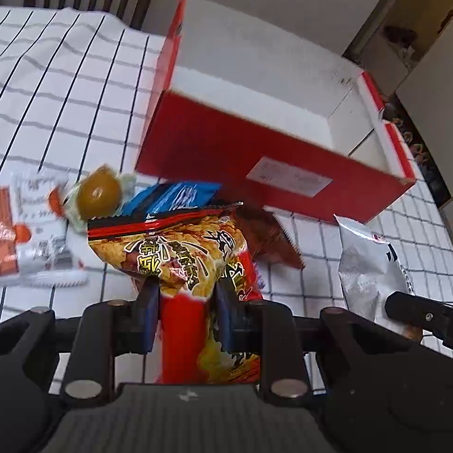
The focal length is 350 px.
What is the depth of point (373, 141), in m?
0.392
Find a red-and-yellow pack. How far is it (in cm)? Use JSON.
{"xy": [186, 256], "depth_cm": 14.4}
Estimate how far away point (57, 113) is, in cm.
34.9
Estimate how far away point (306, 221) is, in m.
0.379
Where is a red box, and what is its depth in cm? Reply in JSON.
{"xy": [266, 167], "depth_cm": 31.3}
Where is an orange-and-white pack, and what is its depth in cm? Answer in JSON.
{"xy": [27, 237], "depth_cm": 23.8}
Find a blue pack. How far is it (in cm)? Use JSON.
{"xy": [177, 197], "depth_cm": 28.2}
